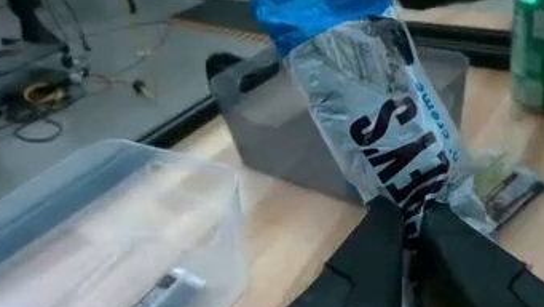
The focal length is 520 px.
Q: Please compute the straight-line distance between the spot at column 96, row 111 and the blue-and-white candy bar seen at column 367, row 96.
(A) 276.4 centimeters (B) 172.0 centimeters
A: A
Q: What distance is the spot at column 177, row 77 from the camera at?
(A) 629.0 centimeters (B) 291.4 centimeters
A: B
Q: Estimate the distance between the camera and the blue-and-white candy bar seen at column 367, row 96.
(A) 14.9 centimeters (B) 10.0 centimeters (C) 22.2 centimeters
A: B
Q: Please report the distance between the lens and the spot at column 35, row 279.
(A) 26.5 centimeters (B) 41.4 centimeters (C) 64.7 centimeters
A: B
Q: Camera-to-spot at column 528, row 207 range?
(A) 20.8 centimeters (B) 36.1 centimeters (C) 12.0 centimeters (D) 6.9 centimeters
A: B
Q: Which one is less deep in the scene, the spot at column 136, row 306 or the spot at column 3, row 16?
(A) the spot at column 136, row 306 (B) the spot at column 3, row 16
A: A
